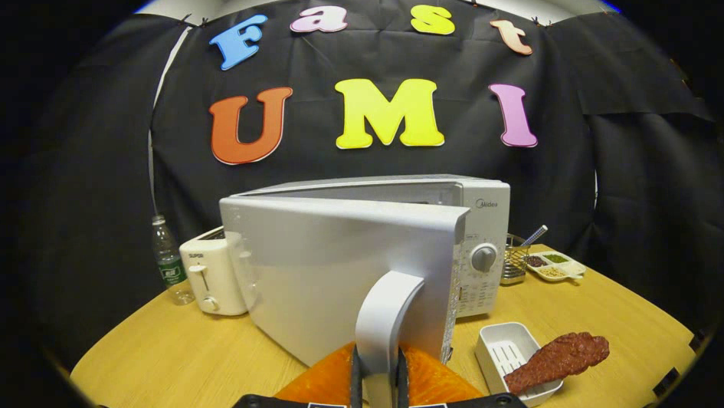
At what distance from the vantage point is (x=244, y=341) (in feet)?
0.975

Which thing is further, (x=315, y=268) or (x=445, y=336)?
(x=315, y=268)

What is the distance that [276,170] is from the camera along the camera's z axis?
2.407 feet

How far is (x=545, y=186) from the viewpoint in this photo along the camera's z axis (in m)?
0.718

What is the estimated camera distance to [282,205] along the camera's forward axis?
0.623 ft

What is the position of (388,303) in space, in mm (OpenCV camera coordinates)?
(12, 53, 106)

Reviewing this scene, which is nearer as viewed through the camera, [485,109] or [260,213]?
[260,213]

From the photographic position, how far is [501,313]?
1.063 ft

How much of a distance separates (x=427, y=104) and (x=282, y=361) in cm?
85.4

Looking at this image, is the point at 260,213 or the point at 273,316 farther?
the point at 273,316

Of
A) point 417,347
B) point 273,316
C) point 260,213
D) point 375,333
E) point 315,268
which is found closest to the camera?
point 375,333

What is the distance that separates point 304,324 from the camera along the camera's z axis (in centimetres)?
19.7

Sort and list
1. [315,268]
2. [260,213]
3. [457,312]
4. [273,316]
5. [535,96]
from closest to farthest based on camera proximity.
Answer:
[315,268] < [260,213] < [273,316] < [457,312] < [535,96]

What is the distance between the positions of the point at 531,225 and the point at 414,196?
2.262ft

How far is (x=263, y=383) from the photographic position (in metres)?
0.208

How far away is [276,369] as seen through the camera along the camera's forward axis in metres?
0.239

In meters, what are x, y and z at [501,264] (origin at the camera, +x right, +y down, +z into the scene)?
(0.203, 0.095, 0.304)

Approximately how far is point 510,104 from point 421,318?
0.929 meters

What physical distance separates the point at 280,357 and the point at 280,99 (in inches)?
31.35

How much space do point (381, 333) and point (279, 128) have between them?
76.6cm

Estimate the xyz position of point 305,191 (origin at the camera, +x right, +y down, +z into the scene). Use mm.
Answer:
(-75, -20, 317)

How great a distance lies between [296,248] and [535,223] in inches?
34.54

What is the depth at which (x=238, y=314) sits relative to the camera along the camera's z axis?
37.6cm
